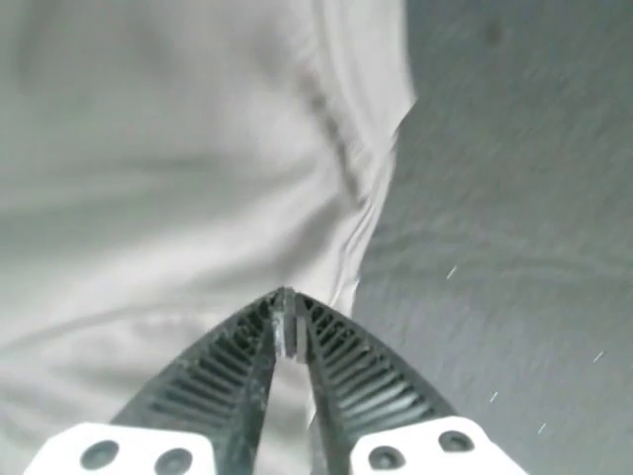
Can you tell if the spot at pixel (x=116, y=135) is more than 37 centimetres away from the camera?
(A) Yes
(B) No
(B)
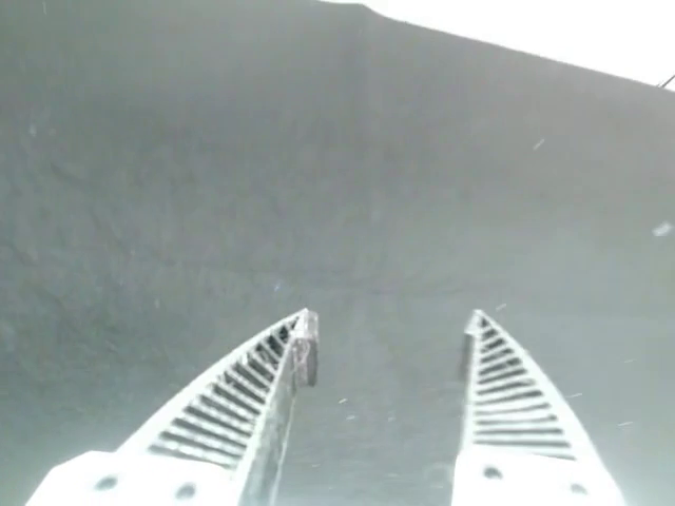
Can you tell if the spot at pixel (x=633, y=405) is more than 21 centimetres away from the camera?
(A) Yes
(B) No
(A)
